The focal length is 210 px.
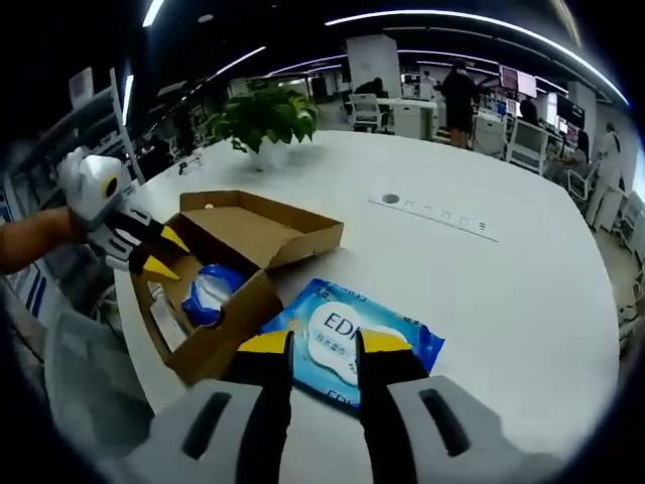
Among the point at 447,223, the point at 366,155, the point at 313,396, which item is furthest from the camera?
the point at 366,155

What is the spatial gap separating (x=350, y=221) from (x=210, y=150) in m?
1.417

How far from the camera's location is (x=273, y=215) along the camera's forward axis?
418 mm

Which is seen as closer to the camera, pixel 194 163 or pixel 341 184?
pixel 341 184

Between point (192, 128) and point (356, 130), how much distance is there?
4.894 m

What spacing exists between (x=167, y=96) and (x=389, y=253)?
7.157m

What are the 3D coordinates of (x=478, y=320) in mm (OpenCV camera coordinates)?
(206, 109, 211)

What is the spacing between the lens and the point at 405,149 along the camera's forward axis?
2.347 ft

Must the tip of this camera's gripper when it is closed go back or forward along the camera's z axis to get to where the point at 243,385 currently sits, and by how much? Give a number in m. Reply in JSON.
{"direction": "back", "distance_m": 0.072}

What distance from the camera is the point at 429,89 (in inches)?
141.40

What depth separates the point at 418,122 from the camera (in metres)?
2.390

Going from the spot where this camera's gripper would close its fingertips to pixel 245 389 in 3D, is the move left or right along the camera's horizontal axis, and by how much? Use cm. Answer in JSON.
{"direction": "left", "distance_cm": 3.7}

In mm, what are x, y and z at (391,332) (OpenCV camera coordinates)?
(71, 97, 197)

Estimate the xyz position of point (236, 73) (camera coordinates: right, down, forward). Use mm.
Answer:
(-2578, -4903, 4481)

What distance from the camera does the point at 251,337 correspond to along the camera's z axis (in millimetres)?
224

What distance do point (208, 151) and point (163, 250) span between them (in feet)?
4.201

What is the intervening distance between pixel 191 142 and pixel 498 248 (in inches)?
270.42

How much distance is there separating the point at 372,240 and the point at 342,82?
600.5 cm

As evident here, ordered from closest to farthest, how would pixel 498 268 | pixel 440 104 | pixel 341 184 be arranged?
pixel 498 268
pixel 341 184
pixel 440 104

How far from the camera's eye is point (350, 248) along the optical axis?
35.2cm

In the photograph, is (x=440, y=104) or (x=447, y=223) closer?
(x=447, y=223)

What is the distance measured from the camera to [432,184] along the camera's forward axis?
493mm

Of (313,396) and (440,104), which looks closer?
(313,396)

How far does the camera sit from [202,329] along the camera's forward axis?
0.540 ft

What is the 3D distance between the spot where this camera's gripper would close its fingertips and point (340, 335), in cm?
8.6

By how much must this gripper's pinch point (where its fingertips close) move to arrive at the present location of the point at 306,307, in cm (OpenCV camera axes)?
(-3.0, 2.3, 10.5)

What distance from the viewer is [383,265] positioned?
31.3 cm
